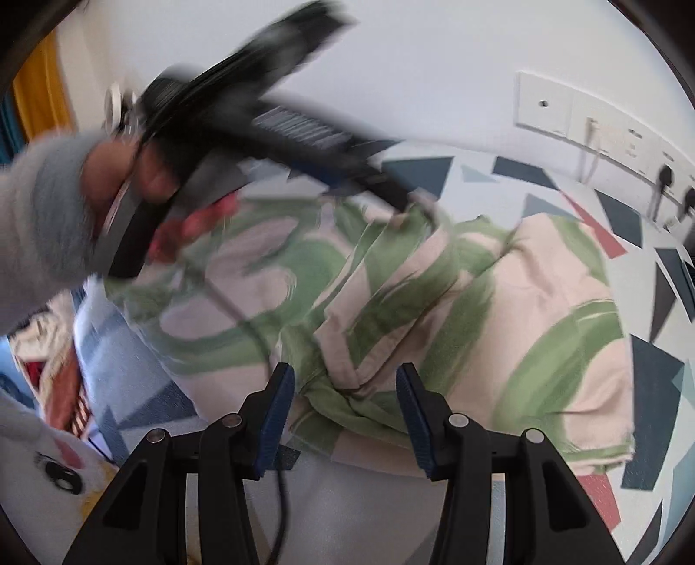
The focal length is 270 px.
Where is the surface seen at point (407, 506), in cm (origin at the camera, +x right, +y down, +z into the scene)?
(3.3, 11.3, 11.0)

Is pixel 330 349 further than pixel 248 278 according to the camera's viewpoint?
No

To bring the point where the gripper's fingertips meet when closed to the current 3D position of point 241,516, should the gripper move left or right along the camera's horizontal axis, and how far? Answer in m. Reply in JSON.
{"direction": "left", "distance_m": 0.021}

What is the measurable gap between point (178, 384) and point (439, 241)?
21.9 centimetres

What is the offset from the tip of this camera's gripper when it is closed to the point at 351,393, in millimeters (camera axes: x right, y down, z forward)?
(2, 17, 14)

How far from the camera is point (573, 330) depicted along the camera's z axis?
12.1 cm

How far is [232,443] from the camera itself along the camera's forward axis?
0.058 meters

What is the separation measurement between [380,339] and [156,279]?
28.1 centimetres

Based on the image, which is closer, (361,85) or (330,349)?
(330,349)

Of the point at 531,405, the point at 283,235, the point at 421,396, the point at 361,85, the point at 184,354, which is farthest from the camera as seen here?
the point at 361,85

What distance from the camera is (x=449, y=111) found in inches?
11.87

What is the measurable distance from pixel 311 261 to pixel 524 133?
351mm

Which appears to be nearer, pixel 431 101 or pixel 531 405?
pixel 531 405

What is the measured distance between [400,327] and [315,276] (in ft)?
0.286

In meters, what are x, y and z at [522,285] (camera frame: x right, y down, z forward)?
(0.114, -0.008, 0.146)

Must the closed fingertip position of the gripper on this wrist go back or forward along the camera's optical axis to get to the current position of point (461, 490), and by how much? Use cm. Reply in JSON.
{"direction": "back", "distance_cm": 8.2}

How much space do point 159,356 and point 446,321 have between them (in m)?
0.237

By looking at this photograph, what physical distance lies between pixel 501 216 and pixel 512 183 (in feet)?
0.283

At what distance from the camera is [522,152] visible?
0.288 metres

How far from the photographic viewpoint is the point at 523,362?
0.398ft

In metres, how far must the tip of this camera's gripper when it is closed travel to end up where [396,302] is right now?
0.050

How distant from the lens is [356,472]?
12.8cm

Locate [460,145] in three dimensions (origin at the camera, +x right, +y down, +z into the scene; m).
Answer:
(0.177, -0.232, 0.337)

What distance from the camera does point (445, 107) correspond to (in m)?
0.299

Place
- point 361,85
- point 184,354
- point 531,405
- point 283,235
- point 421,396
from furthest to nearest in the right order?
point 361,85, point 283,235, point 184,354, point 531,405, point 421,396

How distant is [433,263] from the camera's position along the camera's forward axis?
0.498 feet

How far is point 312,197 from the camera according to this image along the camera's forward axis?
0.295m
